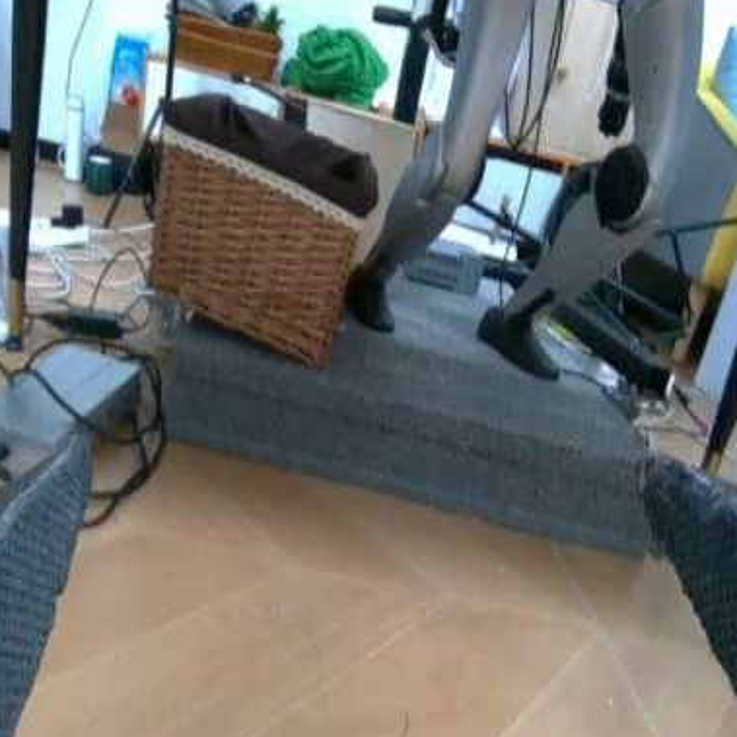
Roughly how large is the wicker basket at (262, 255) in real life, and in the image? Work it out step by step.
Actual size ≈ 28.5 cm
Opposite edges: (159, 208), (342, 293)
Size in the image = √((342 − 159)² + (293 − 208)²) = 202 px
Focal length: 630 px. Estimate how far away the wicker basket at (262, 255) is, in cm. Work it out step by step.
Distance from the camera = focal length × actual size ÷ size in the image = 630 × 28.5 ÷ 202 = 88.9 cm
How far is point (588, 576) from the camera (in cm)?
89.0
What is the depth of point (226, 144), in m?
0.875
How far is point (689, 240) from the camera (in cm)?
190.4
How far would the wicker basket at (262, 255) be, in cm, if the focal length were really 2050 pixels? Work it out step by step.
Distance from the camera = focal length × actual size ÷ size in the image = 2050 × 28.5 ÷ 202 = 289.2 cm
